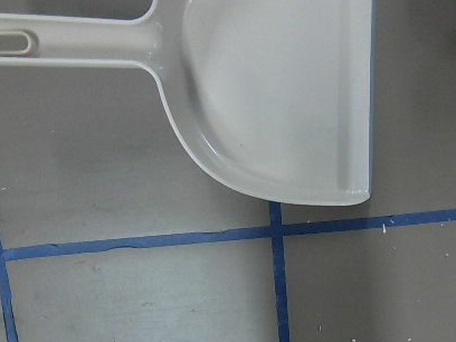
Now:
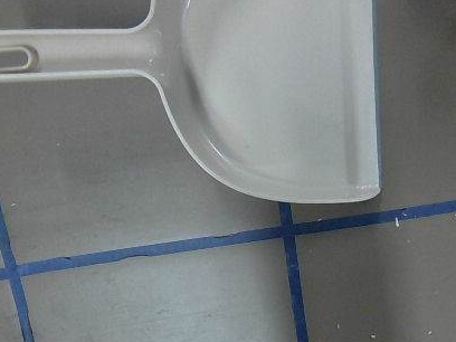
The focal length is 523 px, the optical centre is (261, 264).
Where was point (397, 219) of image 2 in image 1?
[384, 226]
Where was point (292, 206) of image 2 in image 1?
[282, 206]
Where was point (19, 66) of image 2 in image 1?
[18, 50]
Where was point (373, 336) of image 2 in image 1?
[354, 341]
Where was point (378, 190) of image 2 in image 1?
[367, 196]
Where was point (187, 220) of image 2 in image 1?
[176, 214]
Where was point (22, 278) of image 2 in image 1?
[7, 263]
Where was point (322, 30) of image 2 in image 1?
[321, 35]
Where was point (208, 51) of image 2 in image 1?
[207, 48]
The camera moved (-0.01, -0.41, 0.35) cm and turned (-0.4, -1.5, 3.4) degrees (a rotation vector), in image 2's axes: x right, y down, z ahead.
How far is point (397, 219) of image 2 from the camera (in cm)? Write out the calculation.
Same point in image 1: (384, 226)
Lens distortion: small
Corrected for the turn = (384, 226) rotated by (0.4, 1.5, -3.4) degrees = (396, 214)
Parallax in y = 214 - 219 = -5 px, too small to triangulate
Depth ≈ 44.1 cm
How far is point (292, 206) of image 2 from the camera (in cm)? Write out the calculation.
Same point in image 1: (282, 206)
Lens distortion: small
Corrected for the turn = (282, 206) rotated by (0.4, 1.5, -3.4) degrees = (292, 201)
Parallax in y = 201 - 206 = -5 px, too small to triangulate
Depth ≈ 43.9 cm
